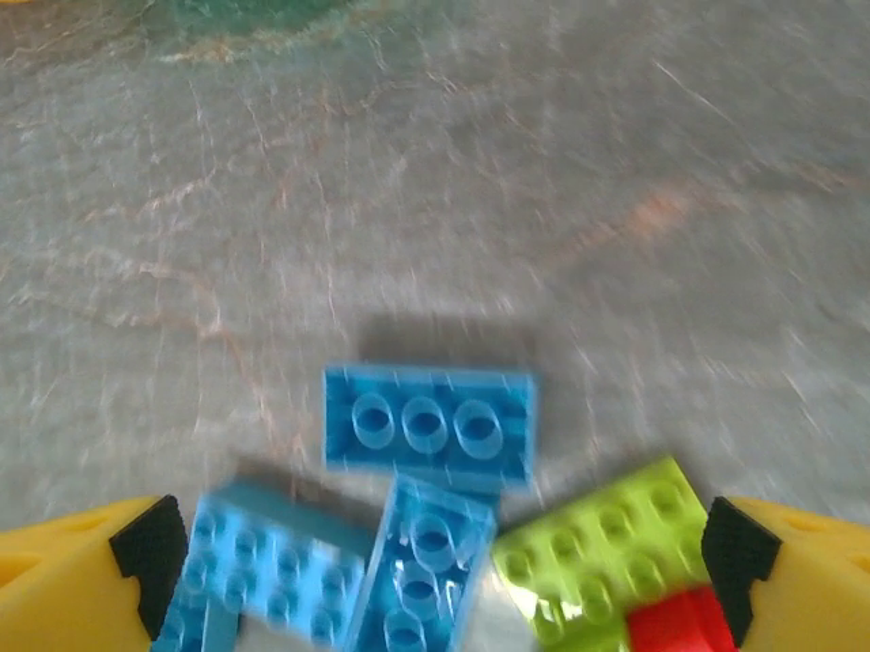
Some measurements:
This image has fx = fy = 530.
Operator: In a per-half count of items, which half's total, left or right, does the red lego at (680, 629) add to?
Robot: right
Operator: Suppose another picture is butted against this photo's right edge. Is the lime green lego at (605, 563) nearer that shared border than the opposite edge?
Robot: yes
